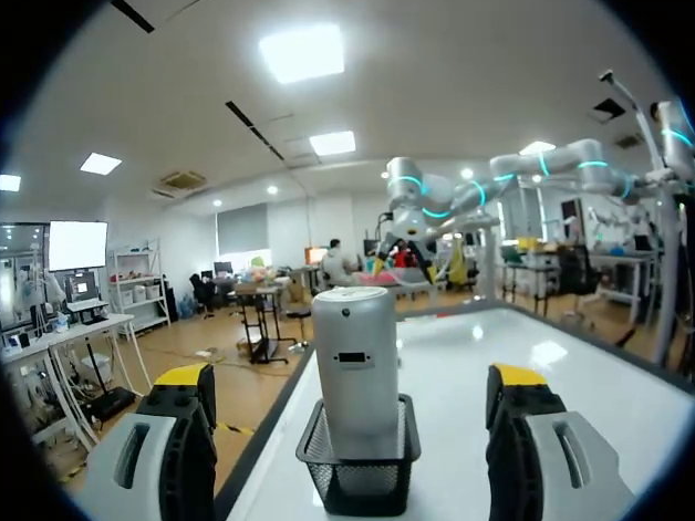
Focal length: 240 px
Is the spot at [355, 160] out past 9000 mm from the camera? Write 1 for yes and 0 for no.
0

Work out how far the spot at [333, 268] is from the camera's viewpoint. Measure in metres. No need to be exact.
Roughly 4.17 m.

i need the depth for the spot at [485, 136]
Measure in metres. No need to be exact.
2.81 m.

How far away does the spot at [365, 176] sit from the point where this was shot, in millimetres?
Roughly 4510 mm.

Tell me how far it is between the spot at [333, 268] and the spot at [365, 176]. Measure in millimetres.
Somewhere around 1963 mm.

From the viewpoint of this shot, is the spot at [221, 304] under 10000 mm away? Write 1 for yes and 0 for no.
1

